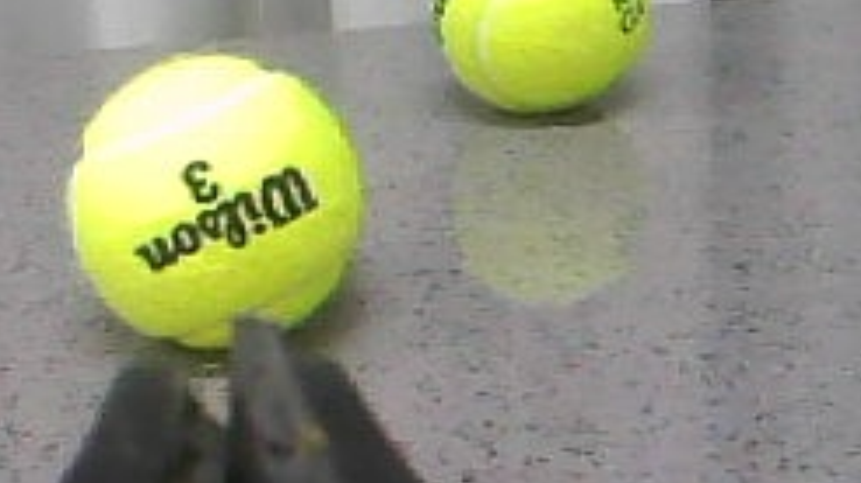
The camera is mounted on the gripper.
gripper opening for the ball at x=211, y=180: 6.6 centimeters
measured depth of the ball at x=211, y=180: 37.0 centimeters
